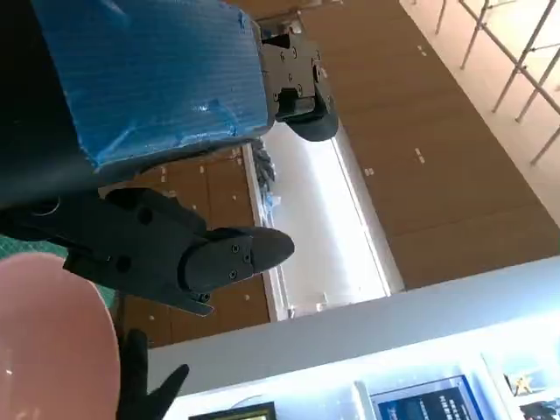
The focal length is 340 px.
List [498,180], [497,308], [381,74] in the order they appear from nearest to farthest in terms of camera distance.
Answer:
[497,308] < [498,180] < [381,74]

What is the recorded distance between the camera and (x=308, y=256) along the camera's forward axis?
2.13 meters

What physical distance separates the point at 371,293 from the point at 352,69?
1590 mm

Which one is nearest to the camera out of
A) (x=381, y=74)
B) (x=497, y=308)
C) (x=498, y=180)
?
(x=497, y=308)

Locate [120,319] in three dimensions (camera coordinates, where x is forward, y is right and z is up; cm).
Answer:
(176.8, -82.2, -55.8)

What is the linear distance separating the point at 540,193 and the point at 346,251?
1.22 metres

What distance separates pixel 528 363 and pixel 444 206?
39.39 inches

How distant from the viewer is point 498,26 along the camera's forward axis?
2593 millimetres

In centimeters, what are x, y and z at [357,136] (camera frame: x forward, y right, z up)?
(217.0, 49.7, 48.2)

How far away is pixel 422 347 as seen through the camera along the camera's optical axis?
93.7cm

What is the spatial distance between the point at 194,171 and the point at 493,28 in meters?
2.53

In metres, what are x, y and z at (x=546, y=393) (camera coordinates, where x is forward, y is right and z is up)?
(0.909, 0.714, -0.483)

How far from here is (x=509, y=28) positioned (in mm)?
2504

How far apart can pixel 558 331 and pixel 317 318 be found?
68.1 centimetres

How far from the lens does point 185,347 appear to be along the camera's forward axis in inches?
39.82

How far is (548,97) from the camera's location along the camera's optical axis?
7.423 feet

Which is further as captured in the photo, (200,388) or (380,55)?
(380,55)

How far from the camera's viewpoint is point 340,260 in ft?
6.81

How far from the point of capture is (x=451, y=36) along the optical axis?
2815 millimetres

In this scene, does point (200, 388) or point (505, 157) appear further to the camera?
point (505, 157)

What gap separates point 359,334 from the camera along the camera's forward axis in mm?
959

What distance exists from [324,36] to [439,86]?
102.7 centimetres

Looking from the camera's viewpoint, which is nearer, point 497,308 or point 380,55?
point 497,308
